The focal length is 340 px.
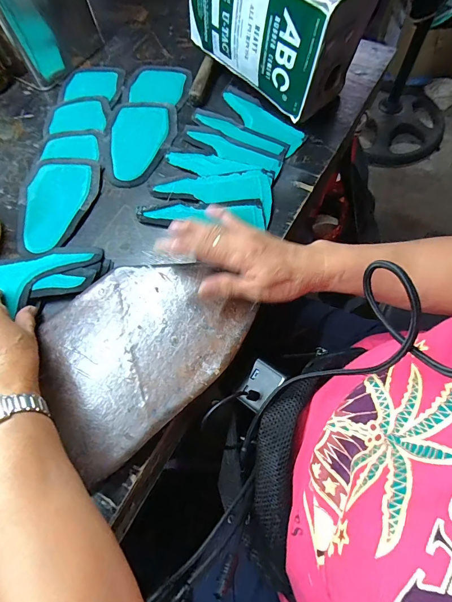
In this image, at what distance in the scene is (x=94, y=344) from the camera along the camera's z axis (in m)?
0.358

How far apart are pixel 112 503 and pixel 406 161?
61.89 inches

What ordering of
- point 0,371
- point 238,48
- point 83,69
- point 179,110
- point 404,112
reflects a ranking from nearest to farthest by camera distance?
point 0,371 → point 238,48 → point 179,110 → point 83,69 → point 404,112

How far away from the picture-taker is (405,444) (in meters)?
0.211

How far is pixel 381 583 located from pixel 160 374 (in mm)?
235

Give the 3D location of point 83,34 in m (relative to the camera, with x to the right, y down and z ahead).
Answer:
(-0.249, -0.466, 0.593)

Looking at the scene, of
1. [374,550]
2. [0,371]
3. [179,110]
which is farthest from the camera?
[179,110]

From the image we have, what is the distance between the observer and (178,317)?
36.7 centimetres

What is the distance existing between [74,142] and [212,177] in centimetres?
21.9

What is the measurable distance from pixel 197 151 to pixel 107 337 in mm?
290

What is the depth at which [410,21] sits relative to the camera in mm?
1188

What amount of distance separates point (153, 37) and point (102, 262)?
46.4 centimetres

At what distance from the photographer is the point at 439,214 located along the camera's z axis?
130.1cm

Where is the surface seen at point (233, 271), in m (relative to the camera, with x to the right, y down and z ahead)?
(0.007, -0.029, 0.336)

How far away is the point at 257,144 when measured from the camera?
0.475m

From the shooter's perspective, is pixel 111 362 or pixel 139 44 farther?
pixel 139 44

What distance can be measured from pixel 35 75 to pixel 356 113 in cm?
50.9

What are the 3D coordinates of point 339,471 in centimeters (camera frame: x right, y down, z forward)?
(8.2, 12.3, 24.4)

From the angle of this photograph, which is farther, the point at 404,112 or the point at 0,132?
the point at 404,112

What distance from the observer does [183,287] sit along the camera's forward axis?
0.380 metres

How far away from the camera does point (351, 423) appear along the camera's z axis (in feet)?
0.826

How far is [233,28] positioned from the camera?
45.9cm

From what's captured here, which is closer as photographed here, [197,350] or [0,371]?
[0,371]
